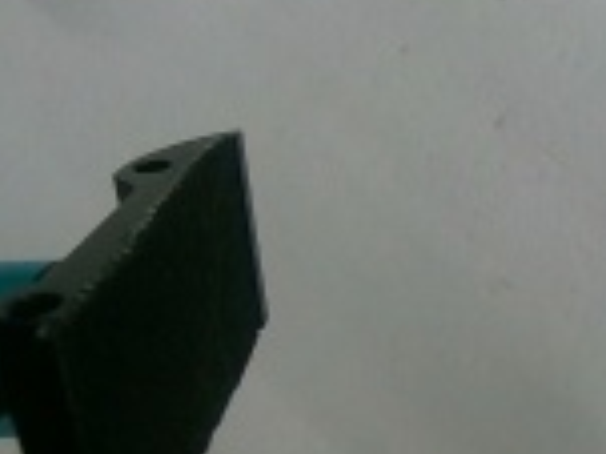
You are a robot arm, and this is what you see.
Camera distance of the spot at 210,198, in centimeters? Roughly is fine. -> It's about 10 centimeters away.
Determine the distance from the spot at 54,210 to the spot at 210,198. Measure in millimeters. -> Close to 116 millimeters.
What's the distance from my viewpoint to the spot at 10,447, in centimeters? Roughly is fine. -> It's 20 centimeters away.
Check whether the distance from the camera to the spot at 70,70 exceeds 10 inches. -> No.
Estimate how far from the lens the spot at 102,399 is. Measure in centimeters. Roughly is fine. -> 8 centimeters, roughly.
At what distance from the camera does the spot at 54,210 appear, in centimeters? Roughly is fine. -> About 21 centimeters from the camera.
